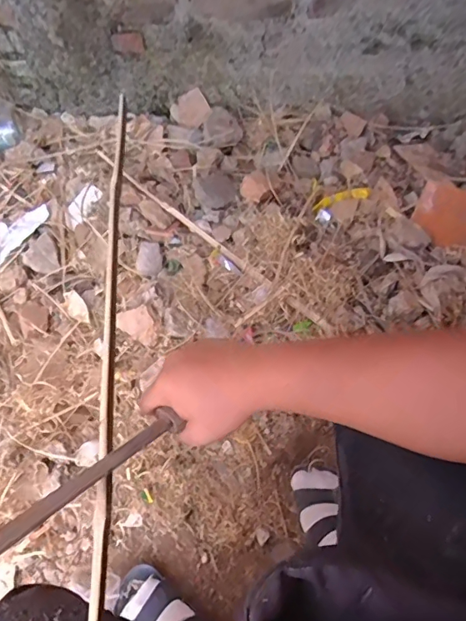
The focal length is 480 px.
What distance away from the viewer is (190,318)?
905 mm

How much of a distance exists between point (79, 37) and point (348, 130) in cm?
64.5

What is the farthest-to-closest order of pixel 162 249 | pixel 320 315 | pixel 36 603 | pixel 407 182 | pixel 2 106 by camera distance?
pixel 2 106 → pixel 407 182 → pixel 162 249 → pixel 320 315 → pixel 36 603

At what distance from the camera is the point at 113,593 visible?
0.678m

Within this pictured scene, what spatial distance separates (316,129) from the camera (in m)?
1.212

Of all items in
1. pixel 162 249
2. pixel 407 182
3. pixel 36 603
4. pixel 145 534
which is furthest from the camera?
pixel 407 182

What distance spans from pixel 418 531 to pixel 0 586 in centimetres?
64.2

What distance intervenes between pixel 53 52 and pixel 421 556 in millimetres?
1232

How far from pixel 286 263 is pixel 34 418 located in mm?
535

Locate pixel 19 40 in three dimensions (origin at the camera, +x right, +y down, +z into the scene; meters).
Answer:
(-0.479, -0.598, 1.141)

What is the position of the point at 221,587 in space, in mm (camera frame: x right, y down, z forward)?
(-18, 433, 714)

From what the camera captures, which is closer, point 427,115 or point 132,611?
point 132,611

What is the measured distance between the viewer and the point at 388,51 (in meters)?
1.176

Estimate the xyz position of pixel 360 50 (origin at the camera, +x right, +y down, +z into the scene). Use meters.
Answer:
(0.288, -0.583, 1.175)

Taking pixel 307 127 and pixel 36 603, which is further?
pixel 307 127

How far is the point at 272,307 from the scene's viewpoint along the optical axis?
917 millimetres

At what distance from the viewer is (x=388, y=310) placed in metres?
0.920

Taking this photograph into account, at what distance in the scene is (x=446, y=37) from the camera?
1162mm

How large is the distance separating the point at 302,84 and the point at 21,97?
69.5 cm

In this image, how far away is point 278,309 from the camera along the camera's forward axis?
92.1cm

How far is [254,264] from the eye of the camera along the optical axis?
0.968 meters

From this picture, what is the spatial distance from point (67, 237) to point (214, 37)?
1.790ft

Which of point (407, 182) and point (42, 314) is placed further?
point (407, 182)
